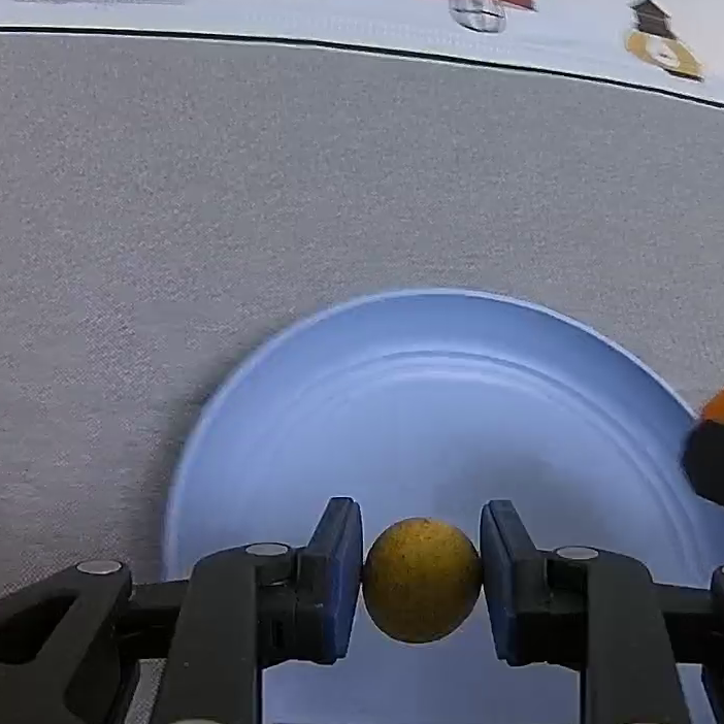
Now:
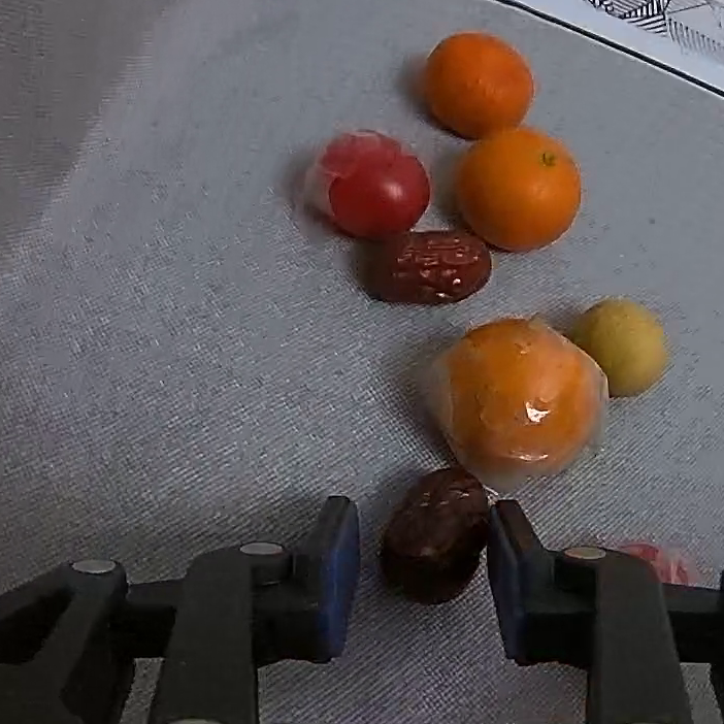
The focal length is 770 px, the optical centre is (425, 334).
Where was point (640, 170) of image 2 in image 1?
[5, 138]
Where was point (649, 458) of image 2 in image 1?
out of view
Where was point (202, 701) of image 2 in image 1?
on the gripper
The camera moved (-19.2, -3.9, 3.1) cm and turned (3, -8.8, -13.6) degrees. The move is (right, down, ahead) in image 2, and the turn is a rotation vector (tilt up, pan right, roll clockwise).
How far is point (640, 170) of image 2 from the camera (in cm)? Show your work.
Same point in image 1: (5, 138)
Lens distortion: too large to triangulate
Estimated depth ≈ 28.0 cm
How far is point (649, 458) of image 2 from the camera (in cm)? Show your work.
Same point in image 1: out of view, so can't triangulate
Estimated depth ≈ 21.0 cm
